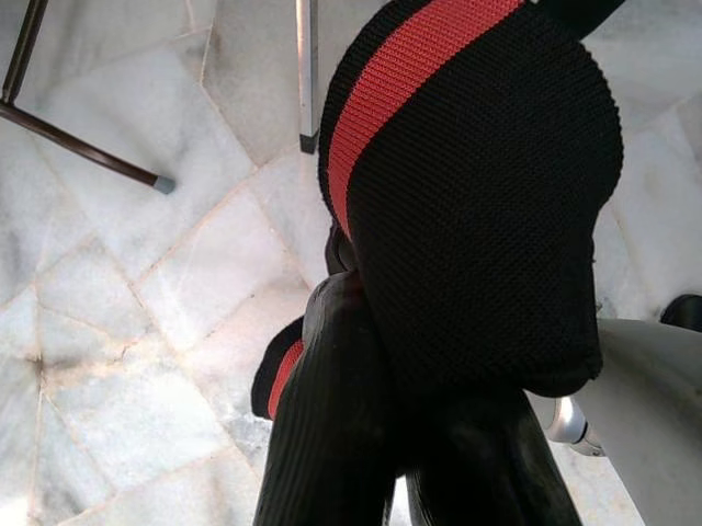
Give the depth of the marble floor seen at x=132, y=329 relative to the camera. Answer in a sentence.
Answer: The range from the camera to the marble floor seen at x=132, y=329 is 71.6 cm.
If I'm looking through this camera, how far away is the point at x=51, y=477? Answer in a sentence.
Answer: Relative to the camera, the point at x=51, y=477 sits at a depth of 74.8 cm.
How far away does the point at x=274, y=161 sit from the point where this was shot? Answer in a sentence.
Answer: The point at x=274, y=161 is at a depth of 67.8 cm.
